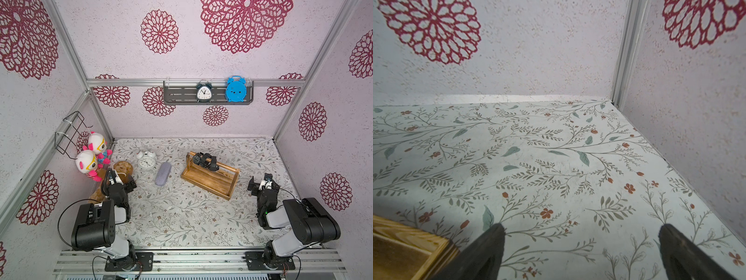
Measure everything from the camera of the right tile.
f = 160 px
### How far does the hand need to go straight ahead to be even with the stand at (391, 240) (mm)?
About 39mm.

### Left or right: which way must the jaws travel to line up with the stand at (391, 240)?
Left.

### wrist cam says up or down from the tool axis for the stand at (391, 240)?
Down.

